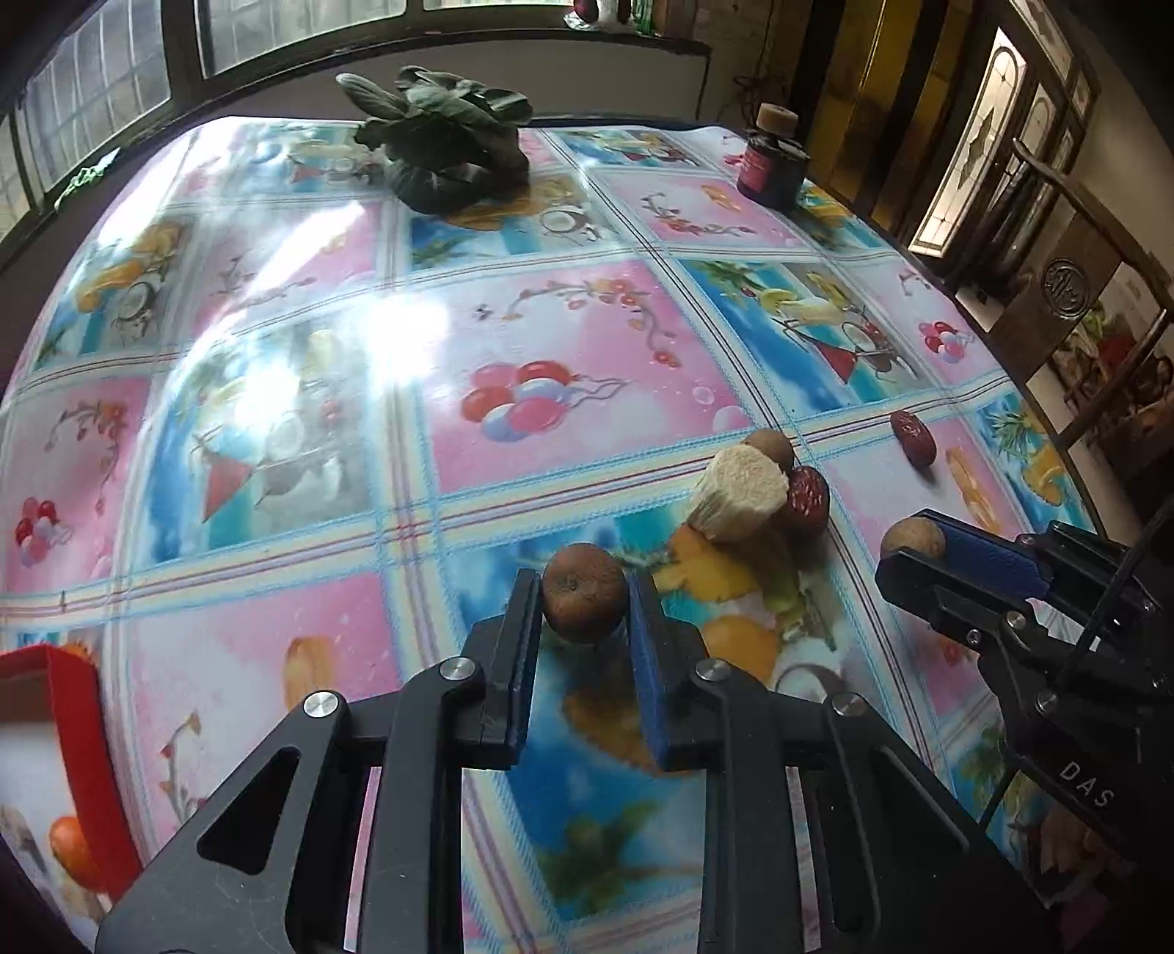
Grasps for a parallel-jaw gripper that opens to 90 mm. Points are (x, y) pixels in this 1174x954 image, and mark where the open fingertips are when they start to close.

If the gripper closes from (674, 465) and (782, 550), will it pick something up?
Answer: Yes

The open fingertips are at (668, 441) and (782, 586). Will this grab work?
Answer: Yes

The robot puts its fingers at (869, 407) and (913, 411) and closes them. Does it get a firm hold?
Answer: No

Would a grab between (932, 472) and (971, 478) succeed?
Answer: No

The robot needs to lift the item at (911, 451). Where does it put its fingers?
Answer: [[869, 425], [936, 440]]

